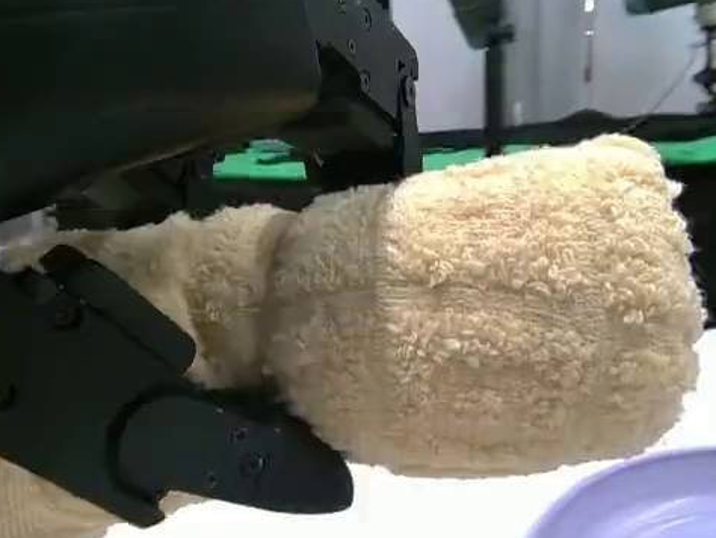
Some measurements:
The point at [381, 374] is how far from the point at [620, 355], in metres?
0.040
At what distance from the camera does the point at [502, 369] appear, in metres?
0.102
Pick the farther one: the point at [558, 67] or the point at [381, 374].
point at [558, 67]
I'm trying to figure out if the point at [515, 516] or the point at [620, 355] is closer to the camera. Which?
point at [620, 355]
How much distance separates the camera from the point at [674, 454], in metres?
0.236
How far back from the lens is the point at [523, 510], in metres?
0.255
